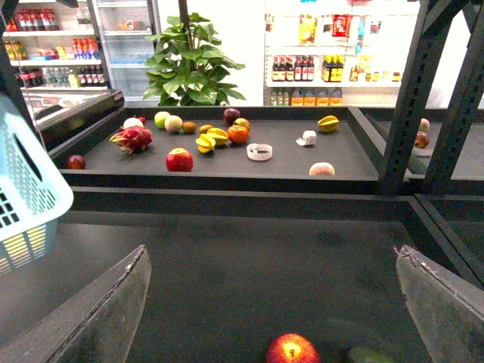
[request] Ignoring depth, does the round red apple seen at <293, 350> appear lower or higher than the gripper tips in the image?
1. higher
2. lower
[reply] 2. lower
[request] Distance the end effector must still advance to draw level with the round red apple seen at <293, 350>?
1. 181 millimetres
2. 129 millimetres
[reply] 1. 181 millimetres
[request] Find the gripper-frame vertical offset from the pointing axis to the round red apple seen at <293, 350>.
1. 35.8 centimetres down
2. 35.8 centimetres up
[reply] 1. 35.8 centimetres down
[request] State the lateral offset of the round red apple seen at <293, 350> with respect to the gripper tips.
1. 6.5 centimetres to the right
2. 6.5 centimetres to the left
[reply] 1. 6.5 centimetres to the right
